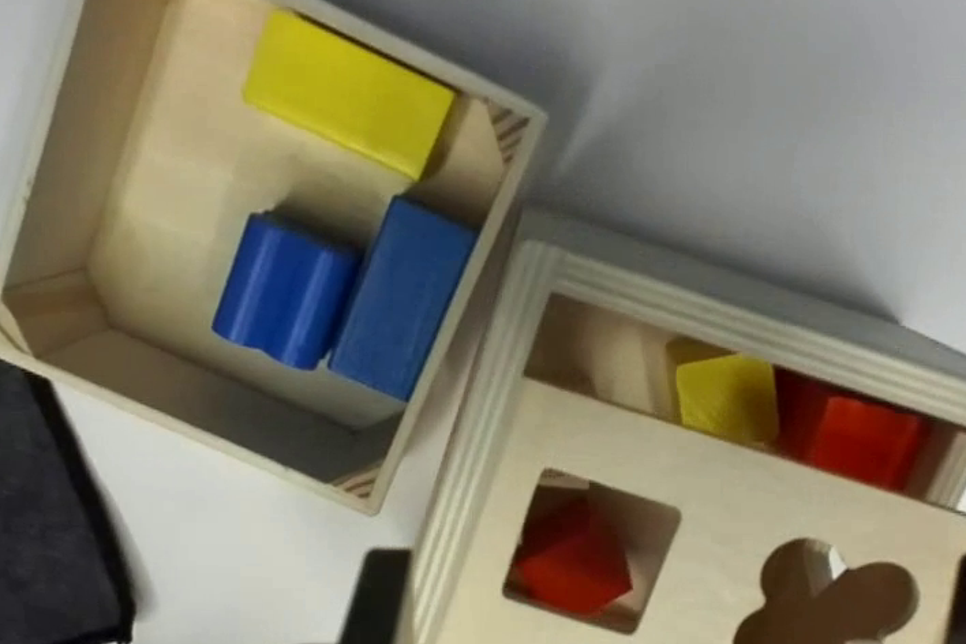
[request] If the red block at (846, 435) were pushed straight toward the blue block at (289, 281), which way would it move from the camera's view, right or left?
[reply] left
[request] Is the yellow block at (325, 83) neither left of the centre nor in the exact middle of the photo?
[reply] no
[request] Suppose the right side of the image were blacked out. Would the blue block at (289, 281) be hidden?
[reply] no
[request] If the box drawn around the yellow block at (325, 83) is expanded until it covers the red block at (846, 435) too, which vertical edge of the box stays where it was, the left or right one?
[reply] left
